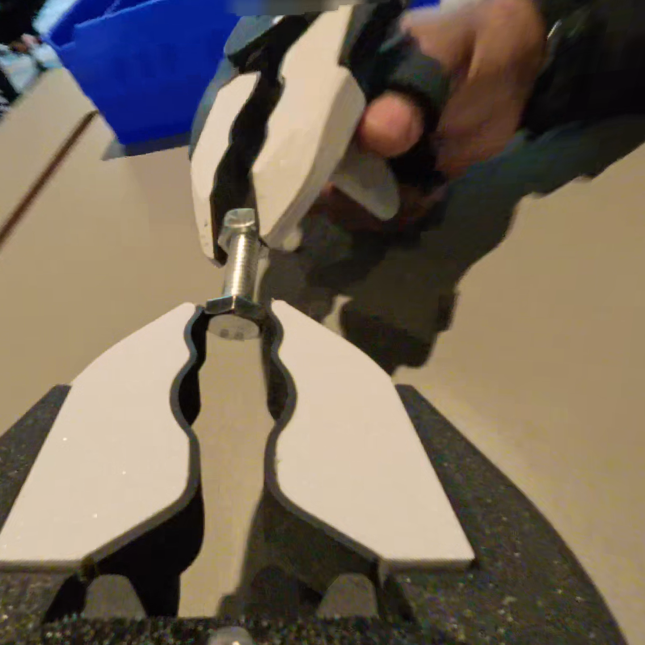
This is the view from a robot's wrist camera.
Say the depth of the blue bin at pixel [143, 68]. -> Around 0.354 meters
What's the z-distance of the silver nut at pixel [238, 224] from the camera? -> Around 0.141 meters
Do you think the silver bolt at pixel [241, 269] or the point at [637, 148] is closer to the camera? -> The silver bolt at pixel [241, 269]
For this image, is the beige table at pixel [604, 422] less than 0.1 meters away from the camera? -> Nope
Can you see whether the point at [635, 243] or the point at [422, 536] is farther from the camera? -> The point at [635, 243]
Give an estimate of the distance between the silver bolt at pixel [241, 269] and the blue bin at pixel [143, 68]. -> Around 0.314 meters
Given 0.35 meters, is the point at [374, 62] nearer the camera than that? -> Yep
